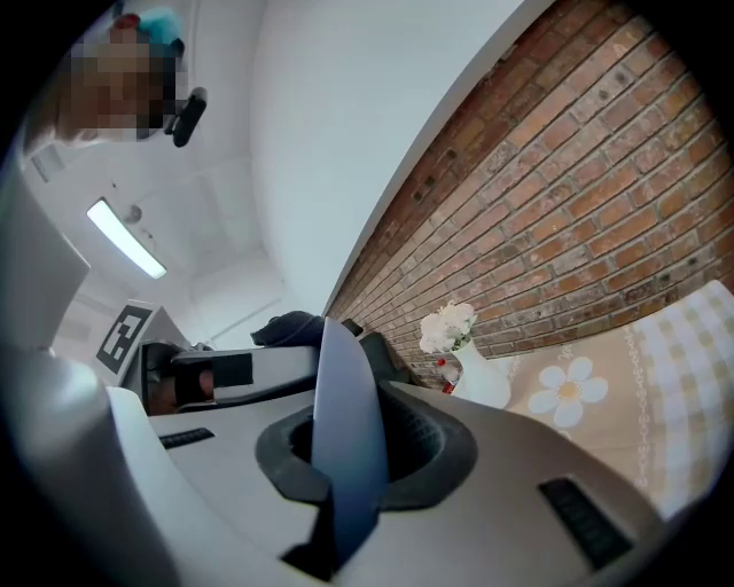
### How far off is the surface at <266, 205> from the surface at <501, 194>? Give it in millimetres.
2021 millimetres.

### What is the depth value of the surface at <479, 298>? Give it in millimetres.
617 millimetres.

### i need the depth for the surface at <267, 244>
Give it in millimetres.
2518 millimetres.

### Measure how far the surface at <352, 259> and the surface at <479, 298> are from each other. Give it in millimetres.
699 millimetres.

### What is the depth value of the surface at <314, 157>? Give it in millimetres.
688 millimetres.

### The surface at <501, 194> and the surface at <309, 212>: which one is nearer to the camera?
The surface at <501, 194>.

